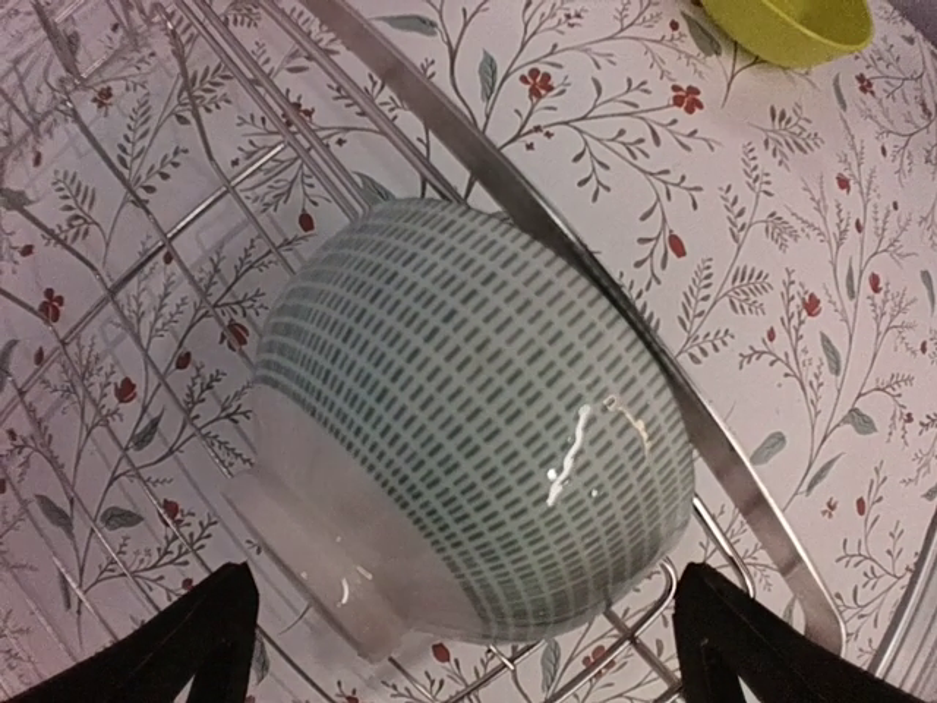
Hit the yellow-green bowl at pixel <792, 32> from its right side, as seen in the image: would it move toward the picture's middle?
A) no
B) yes
Answer: B
If the camera were level and pointing due south, would the yellow-green bowl at pixel <792, 32> be toward the west or east?
A) east
B) west
Answer: B
